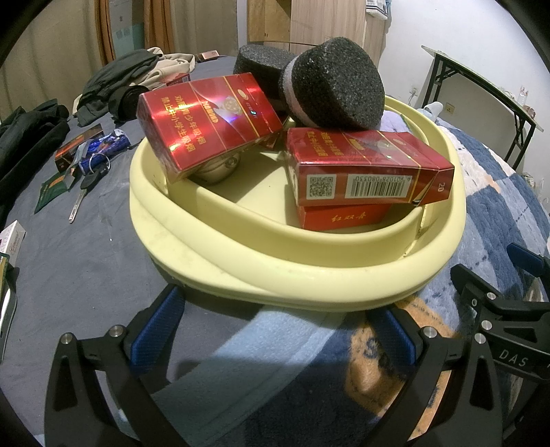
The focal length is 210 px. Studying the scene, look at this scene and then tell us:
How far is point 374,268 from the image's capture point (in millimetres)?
72

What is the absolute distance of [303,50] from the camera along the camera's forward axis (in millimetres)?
1397

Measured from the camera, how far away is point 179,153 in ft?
0.315

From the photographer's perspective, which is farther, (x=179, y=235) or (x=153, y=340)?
(x=179, y=235)

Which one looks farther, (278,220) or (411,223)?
(278,220)

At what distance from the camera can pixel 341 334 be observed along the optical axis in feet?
0.291

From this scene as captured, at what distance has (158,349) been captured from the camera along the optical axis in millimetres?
70

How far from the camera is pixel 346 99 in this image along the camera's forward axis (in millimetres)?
102

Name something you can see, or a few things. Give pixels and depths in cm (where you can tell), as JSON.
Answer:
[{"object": "white box", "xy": [10, 237]}, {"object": "key", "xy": [82, 192]}, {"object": "pale yellow basin", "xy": [309, 275], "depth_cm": 7.2}]

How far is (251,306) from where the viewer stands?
0.101 m

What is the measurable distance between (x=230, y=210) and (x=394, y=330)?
96 mm

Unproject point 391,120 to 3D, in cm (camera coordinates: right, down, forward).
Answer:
(9.6, -8.5, 13.5)

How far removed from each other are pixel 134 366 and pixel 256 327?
0.052m

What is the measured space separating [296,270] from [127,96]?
1.171ft

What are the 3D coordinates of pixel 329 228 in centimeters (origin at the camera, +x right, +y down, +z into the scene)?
(3.2, 0.2, 11.4)

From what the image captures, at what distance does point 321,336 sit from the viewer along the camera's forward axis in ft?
0.277

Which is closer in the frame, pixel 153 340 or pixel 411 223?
pixel 153 340

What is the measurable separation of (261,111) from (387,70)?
2.112 m
